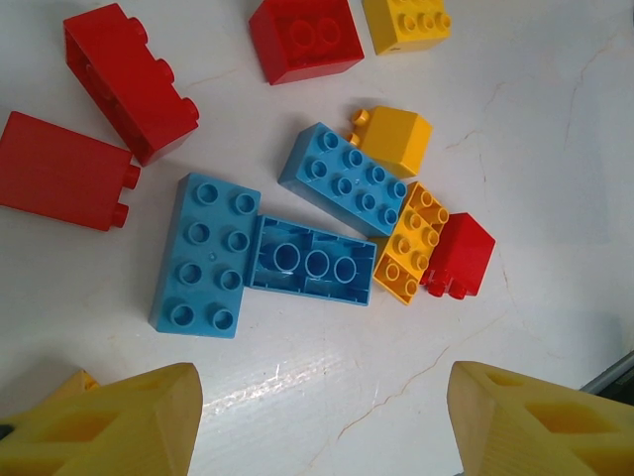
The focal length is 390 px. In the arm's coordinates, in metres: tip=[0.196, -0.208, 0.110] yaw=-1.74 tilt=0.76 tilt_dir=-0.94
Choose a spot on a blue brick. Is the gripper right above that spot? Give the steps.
Blue brick: at (212, 227)
Spot straight below the gripper: (221, 337)
Error right in the picture ≈ -0.004 m
Error up in the picture ≈ 0.044 m
Picture right, in the arm's axes = (cos(yaw), sin(yaw)) = (cos(-1.74), sin(-1.74)) = (-0.168, -0.986)
Picture up, in the arm's axes = (-sin(yaw), cos(yaw)) = (0.986, -0.168)
Move = error right × picture right + error up × picture up = -0.004 × (-0.168, -0.986) + 0.044 × (0.986, -0.168) = (0.044, -0.003) m
Target = tip + move = (0.196, -0.208) + (0.044, -0.003) = (0.240, -0.211) m
Length of the move = √(0.044² + (-0.003)²) = 0.044 m
Lined up (within 0.02 m)? 0.044 ≥ 0.02, so no
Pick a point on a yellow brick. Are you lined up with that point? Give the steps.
Yellow brick: at (403, 25)
Spot straight below the gripper: (221, 337)
Error right in the picture ≈ 0.099 m
Error up in the picture ≈ 0.160 m
Picture right, in the arm's axes = (cos(yaw), sin(yaw)) = (cos(-1.74), sin(-1.74)) = (-0.168, -0.986)
Picture up, in the arm's axes = (-sin(yaw), cos(yaw)) = (0.986, -0.168)
Move = error right × picture right + error up × picture up = 0.099 × (-0.168, -0.986) + 0.160 × (0.986, -0.168) = (0.141, -0.124) m
Target = tip + move = (0.196, -0.208) + (0.141, -0.124) = (0.337, -0.332) m
Length of the move = √(0.141² + (-0.124)²) = 0.188 m
Lined up (within 0.02 m)? 0.188 ≥ 0.02, so no
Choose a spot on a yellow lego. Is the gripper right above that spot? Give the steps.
Yellow lego: at (388, 134)
Spot straight below the gripper: (221, 337)
Error right in the picture ≈ 0.087 m
Error up in the picture ≈ 0.096 m
Picture right, in the arm's axes = (cos(yaw), sin(yaw)) = (cos(-1.74), sin(-1.74)) = (-0.168, -0.986)
Picture up, in the arm's axes = (-sin(yaw), cos(yaw)) = (0.986, -0.168)
Move = error right × picture right + error up × picture up = 0.087 × (-0.168, -0.986) + 0.096 × (0.986, -0.168) = (0.080, -0.102) m
Target = tip + move = (0.196, -0.208) + (0.080, -0.102) = (0.276, -0.310) m
Length of the move = √(0.080² + (-0.102)²) = 0.130 m
Lined up (within 0.02 m)? 0.130 ≥ 0.02, so no
